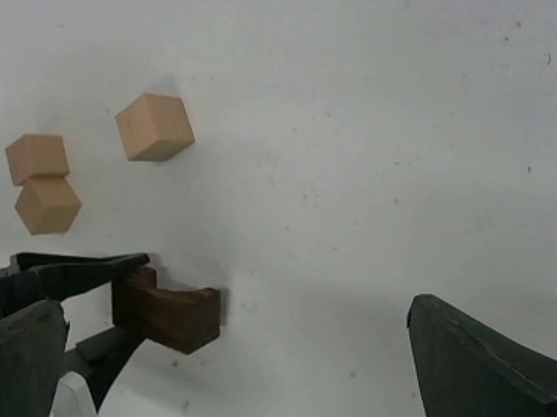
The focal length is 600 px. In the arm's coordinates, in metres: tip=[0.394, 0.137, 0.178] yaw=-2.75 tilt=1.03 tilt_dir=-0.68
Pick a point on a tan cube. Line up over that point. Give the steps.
Tan cube: pixel (154, 125)
Spot straight below the gripper: (457, 269)
Offset right in the picture ≈ -0.159 m
Offset up in the picture ≈ 0.076 m
Picture right, in the arm's axes = (cos(yaw), sin(yaw)) = (cos(-2.75), sin(-2.75)) = (-0.924, -0.382)
Picture up, in the arm's axes = (-sin(yaw), cos(yaw)) = (0.382, -0.924)
Move = offset right × picture right + offset up × picture up = -0.159 × (-0.924, -0.382) + 0.076 × (0.382, -0.924) = (0.176, -0.009) m
New position = tip + move = (0.394, 0.137) + (0.176, -0.009) = (0.570, 0.128) m
Distance to move = √(0.176² + (-0.009)²) = 0.176 m
Lined up to begin with (within 0.02 m)? 0.176 ≥ 0.02, so no
